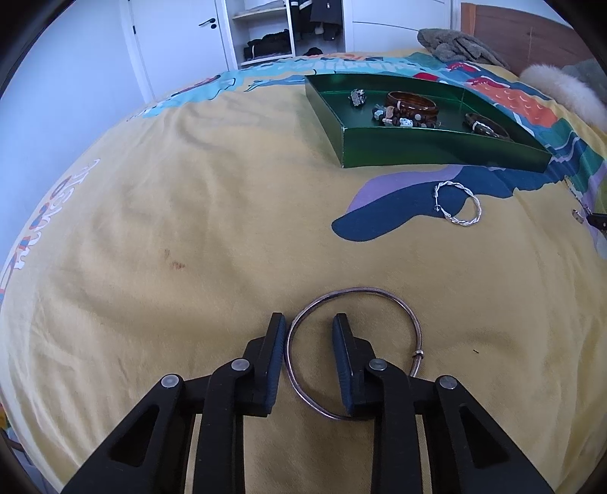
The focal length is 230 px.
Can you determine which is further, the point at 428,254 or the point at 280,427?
the point at 428,254

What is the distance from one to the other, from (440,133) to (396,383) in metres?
0.181

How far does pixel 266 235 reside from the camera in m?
0.142

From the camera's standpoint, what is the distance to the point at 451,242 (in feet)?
0.411

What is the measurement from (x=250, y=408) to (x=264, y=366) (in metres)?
0.017

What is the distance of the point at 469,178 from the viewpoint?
0.508 ft

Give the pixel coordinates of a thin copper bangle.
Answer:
(401, 307)

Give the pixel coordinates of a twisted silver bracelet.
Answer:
(459,205)

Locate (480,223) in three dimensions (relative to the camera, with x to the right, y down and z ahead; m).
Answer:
(0.120, -0.025, 0.130)

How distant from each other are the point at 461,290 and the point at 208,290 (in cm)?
14.0

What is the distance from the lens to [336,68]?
0.418 m

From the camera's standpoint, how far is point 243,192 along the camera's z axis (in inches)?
6.54

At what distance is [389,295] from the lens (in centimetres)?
11.2

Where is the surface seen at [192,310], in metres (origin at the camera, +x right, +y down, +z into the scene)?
(-0.063, 0.028, 0.113)

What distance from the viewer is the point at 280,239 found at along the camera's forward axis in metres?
0.139

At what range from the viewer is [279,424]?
0.081m

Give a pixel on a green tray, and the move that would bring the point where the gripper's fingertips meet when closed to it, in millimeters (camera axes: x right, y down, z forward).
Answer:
(436,150), offset (108, -126, 29)

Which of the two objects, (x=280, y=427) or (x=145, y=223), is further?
(x=145, y=223)

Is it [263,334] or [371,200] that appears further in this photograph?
[371,200]

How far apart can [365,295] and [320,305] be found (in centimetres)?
2.4
